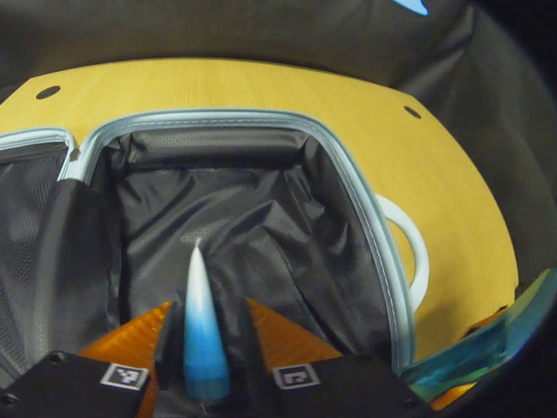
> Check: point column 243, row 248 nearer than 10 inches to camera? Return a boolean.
True
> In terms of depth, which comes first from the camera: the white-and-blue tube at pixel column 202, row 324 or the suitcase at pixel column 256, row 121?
white-and-blue tube
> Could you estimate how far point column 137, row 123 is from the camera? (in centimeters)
18.0
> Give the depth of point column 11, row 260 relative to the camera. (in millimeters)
105
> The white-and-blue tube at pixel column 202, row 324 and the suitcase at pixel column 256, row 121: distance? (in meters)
0.197
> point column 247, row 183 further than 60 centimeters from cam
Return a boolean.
False
